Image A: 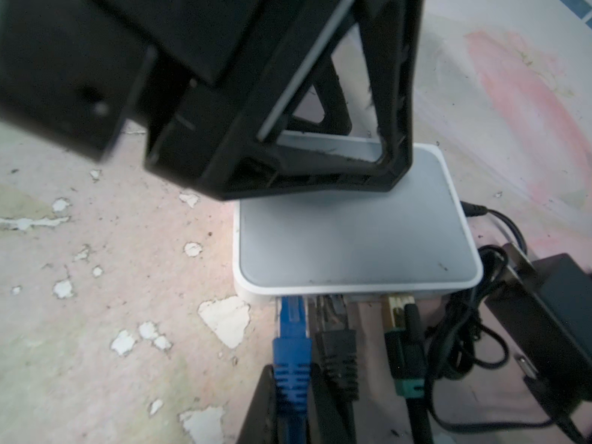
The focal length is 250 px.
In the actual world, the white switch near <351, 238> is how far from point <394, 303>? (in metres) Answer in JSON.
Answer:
{"answer_m": 0.029}
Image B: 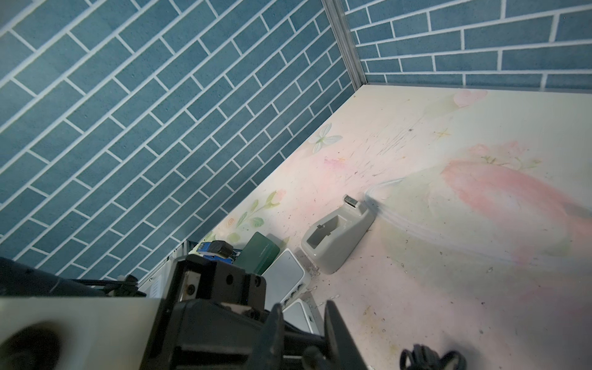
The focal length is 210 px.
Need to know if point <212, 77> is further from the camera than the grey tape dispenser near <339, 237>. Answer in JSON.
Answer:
{"answer": true}
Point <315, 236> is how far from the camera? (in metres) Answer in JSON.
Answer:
{"answer_m": 0.332}
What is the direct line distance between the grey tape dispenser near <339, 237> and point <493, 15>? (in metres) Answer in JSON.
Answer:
{"answer_m": 0.423}
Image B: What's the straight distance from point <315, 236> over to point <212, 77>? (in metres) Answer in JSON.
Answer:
{"answer_m": 0.454}
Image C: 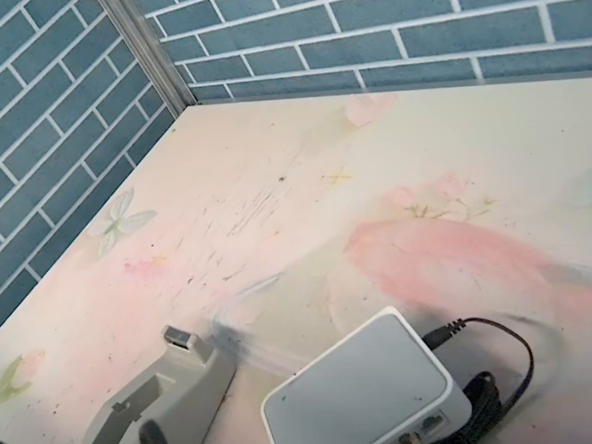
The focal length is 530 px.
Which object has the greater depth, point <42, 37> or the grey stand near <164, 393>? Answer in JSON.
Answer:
{"answer": "point <42, 37>"}
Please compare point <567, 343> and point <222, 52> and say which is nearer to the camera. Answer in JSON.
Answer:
{"answer": "point <567, 343>"}
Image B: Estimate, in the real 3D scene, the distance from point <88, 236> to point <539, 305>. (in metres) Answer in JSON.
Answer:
{"answer_m": 0.837}
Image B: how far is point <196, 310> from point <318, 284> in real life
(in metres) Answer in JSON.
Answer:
{"answer_m": 0.254}
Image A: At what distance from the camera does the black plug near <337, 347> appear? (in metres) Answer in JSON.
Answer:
{"answer_m": 0.089}
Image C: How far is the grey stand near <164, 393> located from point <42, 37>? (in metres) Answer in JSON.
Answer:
{"answer_m": 0.514}
